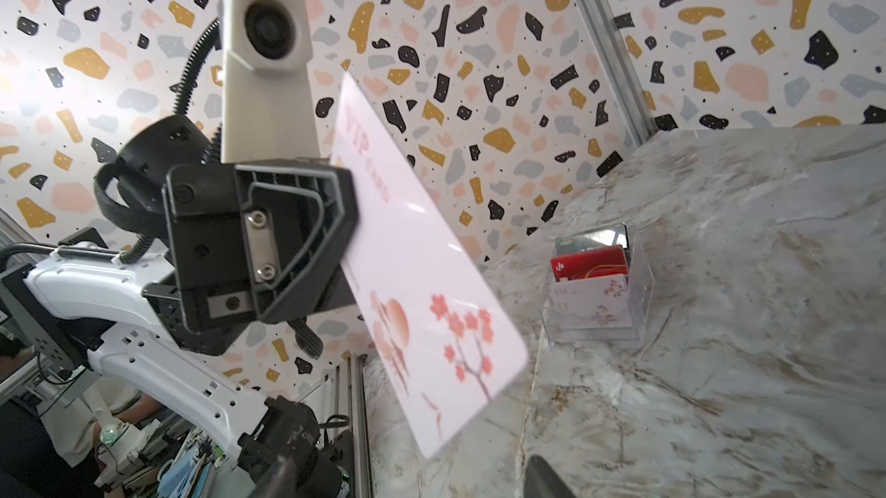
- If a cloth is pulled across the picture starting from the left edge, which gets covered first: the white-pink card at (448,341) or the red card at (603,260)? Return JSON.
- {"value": "the white-pink card"}
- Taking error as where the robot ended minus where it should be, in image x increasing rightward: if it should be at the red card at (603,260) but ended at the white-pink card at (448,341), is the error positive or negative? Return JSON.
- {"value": "negative"}
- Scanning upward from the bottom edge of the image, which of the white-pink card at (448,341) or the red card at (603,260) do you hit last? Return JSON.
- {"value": "the red card"}
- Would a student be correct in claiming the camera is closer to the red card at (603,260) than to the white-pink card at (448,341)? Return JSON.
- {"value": "no"}
